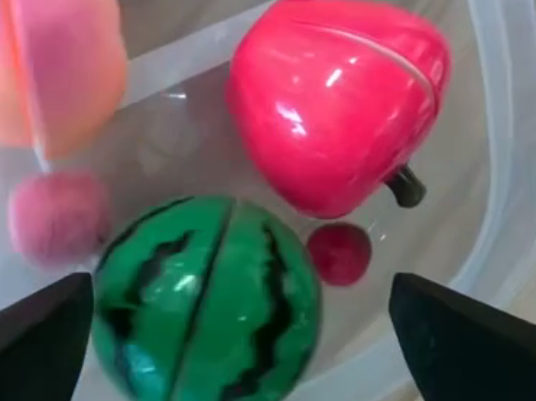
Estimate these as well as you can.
### The peach-coloured ball at (5, 39) is where the striped green ball at (207, 312) has to end up. Which way does it move, left or right?
left

### In the image, does the peach-coloured ball at (5, 39) appear up or down from the striped green ball at (207, 312)?
up

